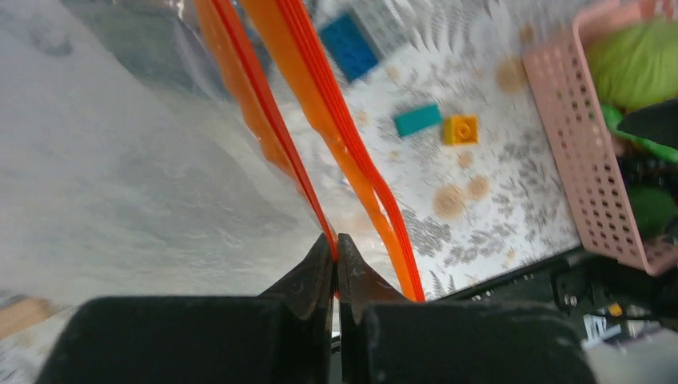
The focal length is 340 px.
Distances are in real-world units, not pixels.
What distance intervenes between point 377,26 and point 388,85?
65mm

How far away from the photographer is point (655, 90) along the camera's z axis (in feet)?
1.185

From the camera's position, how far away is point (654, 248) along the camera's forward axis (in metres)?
0.401

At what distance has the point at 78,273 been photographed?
12.76 inches

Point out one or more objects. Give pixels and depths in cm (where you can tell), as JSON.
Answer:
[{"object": "zipper", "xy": [276, 136]}, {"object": "pink basket", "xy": [584, 160], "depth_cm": 38.8}, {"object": "light-green cabbage", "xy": [640, 64], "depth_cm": 35.6}, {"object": "clear zip-top bag", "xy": [120, 160]}]

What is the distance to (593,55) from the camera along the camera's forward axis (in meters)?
0.386

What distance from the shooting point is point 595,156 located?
37.3 centimetres

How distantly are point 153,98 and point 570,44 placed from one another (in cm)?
41.7

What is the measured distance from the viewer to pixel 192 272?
347 millimetres

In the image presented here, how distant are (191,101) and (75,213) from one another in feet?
0.495

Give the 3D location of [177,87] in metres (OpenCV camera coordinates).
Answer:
(-0.159, -0.105, 0.331)

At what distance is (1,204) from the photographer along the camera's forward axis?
0.306m

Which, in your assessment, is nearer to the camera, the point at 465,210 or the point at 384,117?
the point at 384,117

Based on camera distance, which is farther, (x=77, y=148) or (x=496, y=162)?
(x=496, y=162)

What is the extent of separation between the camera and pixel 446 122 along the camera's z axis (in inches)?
15.11

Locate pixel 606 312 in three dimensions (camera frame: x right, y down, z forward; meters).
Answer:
(0.365, 0.160, 0.467)

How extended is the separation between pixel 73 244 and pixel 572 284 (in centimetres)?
57.1

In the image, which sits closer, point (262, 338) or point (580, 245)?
point (262, 338)
